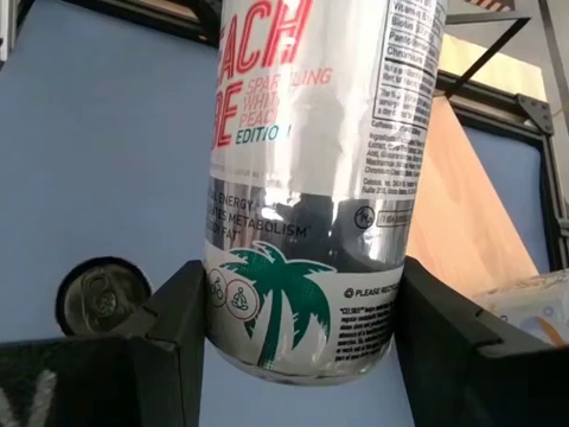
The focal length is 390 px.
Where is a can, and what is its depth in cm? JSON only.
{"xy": [328, 67], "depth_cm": 7.6}
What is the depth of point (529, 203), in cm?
54.4
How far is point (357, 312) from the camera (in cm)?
8.4
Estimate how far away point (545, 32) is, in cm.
223.8
